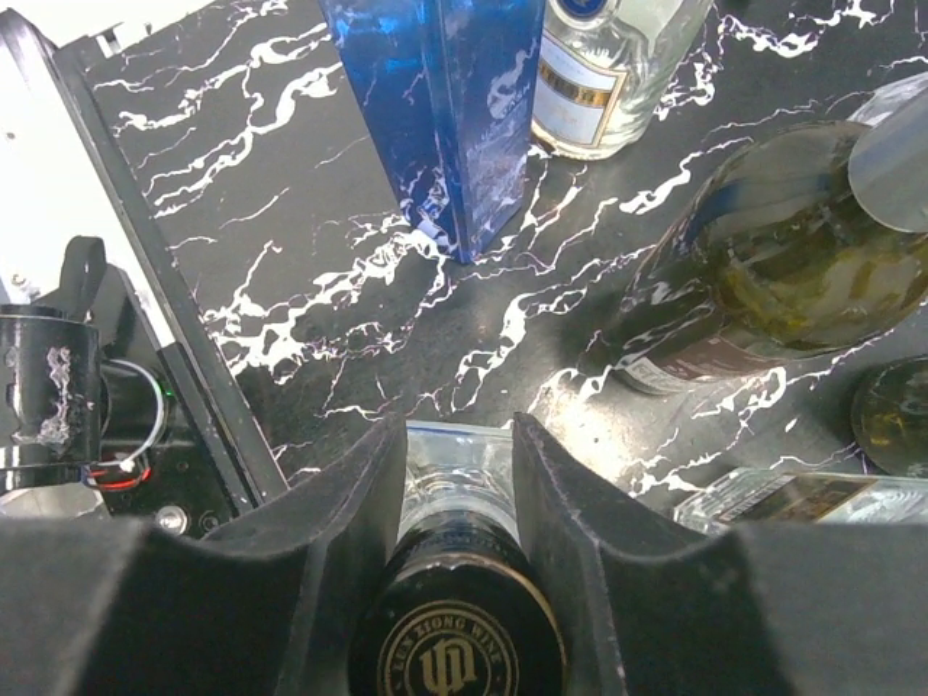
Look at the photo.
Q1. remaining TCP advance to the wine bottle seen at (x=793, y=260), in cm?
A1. 4.6

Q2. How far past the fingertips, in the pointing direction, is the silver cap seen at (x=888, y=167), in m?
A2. 0.036

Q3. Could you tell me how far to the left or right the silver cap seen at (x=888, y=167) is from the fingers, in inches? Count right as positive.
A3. +3.9

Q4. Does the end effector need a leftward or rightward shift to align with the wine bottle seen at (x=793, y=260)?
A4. right

